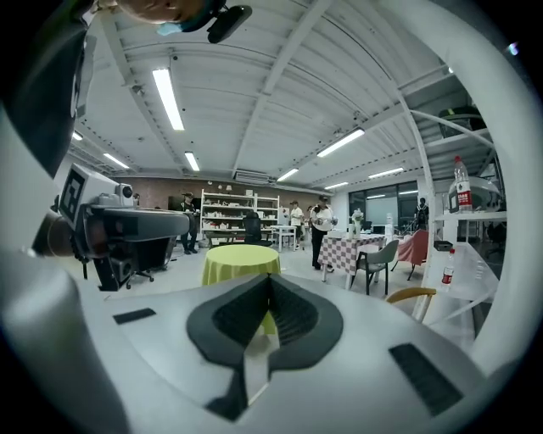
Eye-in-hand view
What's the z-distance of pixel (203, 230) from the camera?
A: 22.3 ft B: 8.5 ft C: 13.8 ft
C: 13.8 ft
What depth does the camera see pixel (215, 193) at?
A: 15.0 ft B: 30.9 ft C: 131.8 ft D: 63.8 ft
A: 15.0 ft
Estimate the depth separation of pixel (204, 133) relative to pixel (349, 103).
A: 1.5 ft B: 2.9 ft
B: 2.9 ft
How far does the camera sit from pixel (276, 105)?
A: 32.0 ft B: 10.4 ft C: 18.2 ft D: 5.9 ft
D: 5.9 ft
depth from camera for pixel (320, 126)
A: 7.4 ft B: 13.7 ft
A: 7.4 ft
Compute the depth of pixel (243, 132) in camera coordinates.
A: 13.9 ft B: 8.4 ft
B: 8.4 ft
